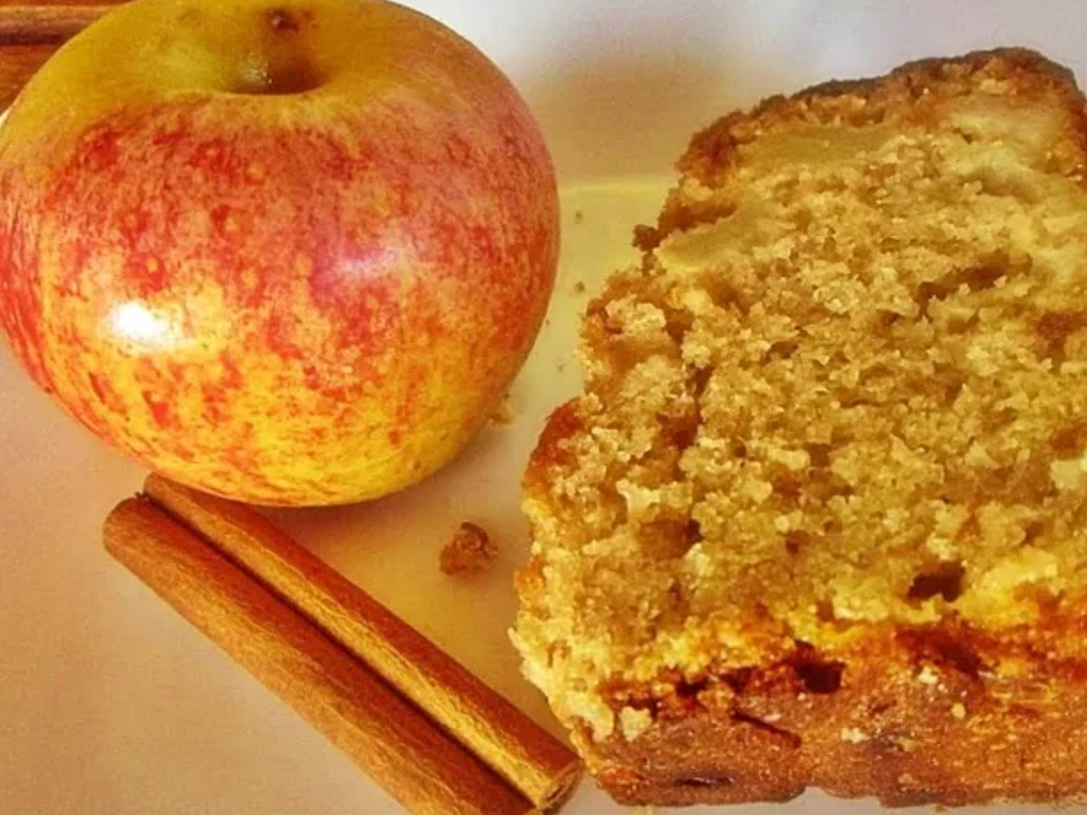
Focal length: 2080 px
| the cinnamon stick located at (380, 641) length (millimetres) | 70 |
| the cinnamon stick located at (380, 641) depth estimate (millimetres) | 278 |
